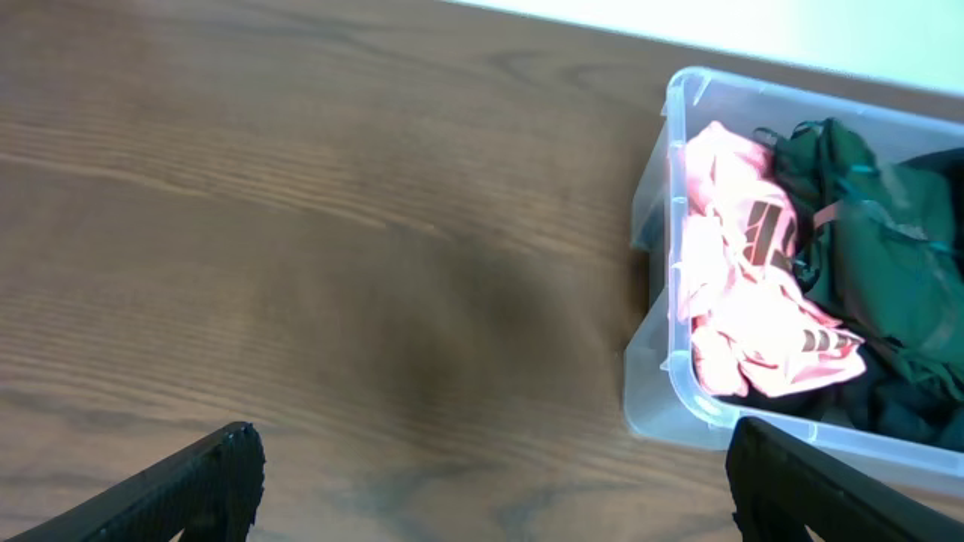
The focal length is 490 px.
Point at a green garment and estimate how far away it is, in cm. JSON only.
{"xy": [878, 276], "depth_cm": 28.1}
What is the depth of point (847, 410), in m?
0.315
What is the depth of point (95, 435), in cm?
33.2
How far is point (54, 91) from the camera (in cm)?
47.5
